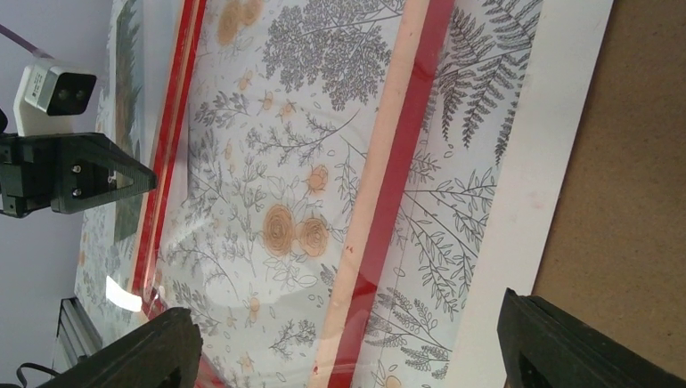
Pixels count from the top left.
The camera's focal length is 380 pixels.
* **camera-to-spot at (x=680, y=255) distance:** 12.7 centimetres.
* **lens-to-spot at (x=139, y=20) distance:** 56.9 centimetres.
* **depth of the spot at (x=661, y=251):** 13.1 centimetres.
